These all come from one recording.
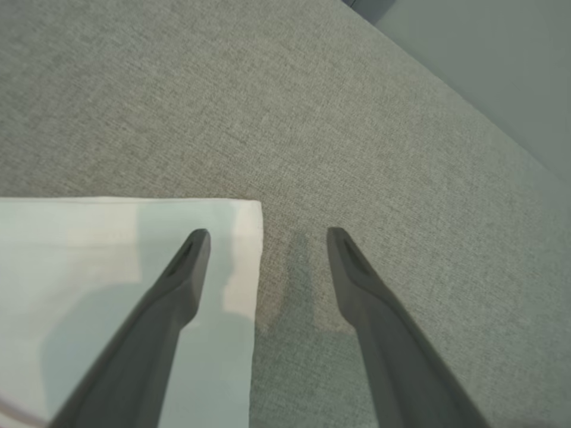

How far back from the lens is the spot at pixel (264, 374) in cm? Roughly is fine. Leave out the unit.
13
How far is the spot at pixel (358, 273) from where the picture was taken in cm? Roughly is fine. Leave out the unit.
9
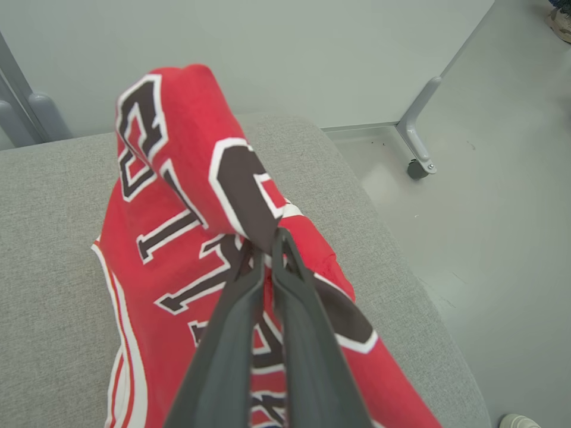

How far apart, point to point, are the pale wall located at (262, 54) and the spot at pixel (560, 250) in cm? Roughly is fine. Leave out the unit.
127
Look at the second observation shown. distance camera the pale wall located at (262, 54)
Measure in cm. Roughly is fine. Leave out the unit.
63
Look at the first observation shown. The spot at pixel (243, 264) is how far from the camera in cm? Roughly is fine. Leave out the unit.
13
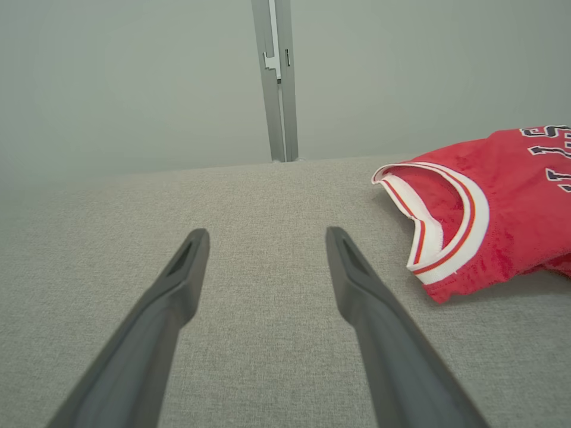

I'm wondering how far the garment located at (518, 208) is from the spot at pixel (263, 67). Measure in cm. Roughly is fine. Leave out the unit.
59
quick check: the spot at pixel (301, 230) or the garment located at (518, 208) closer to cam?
garment located at (518, 208)
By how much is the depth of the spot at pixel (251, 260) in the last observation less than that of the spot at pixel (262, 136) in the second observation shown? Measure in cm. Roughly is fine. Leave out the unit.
12
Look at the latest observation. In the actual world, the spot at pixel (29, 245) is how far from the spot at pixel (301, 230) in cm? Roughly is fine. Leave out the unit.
35
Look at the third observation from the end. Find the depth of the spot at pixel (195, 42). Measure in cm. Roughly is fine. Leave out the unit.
13
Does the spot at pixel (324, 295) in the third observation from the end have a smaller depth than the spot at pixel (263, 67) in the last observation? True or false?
True.
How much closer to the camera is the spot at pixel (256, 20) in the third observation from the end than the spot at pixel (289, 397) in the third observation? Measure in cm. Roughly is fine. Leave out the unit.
5
